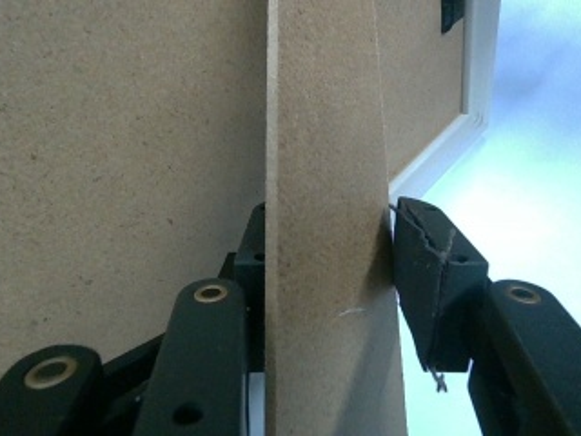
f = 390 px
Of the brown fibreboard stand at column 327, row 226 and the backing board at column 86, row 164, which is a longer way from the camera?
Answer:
the backing board
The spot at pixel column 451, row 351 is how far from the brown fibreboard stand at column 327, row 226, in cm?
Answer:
3.5 centimetres
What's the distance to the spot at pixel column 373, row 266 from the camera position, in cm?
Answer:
9.1 centimetres
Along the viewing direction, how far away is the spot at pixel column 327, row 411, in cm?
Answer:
7.7 centimetres
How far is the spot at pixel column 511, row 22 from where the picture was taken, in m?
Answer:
0.280 metres
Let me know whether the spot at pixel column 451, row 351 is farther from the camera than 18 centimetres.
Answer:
no
